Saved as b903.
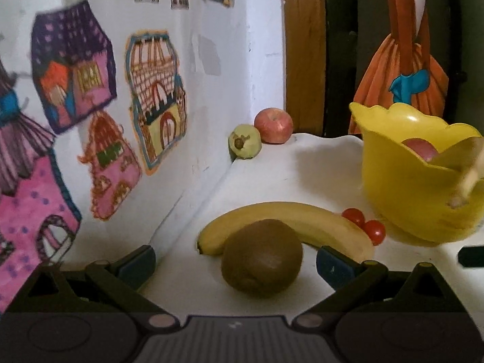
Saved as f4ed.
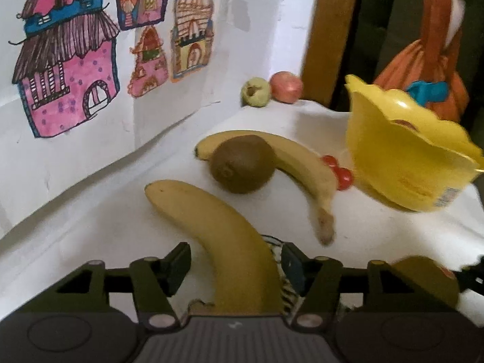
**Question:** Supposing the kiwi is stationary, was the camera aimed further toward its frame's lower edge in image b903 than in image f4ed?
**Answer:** no

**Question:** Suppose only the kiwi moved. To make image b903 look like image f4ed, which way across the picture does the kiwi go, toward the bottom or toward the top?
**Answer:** toward the top

